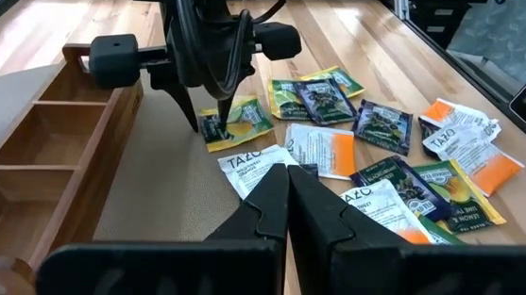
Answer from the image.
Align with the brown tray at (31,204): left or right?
left
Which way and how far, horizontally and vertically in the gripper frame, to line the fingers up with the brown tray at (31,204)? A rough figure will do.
left by 8 inches and down by 3 inches
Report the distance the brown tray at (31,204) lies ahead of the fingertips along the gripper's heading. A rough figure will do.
4 inches
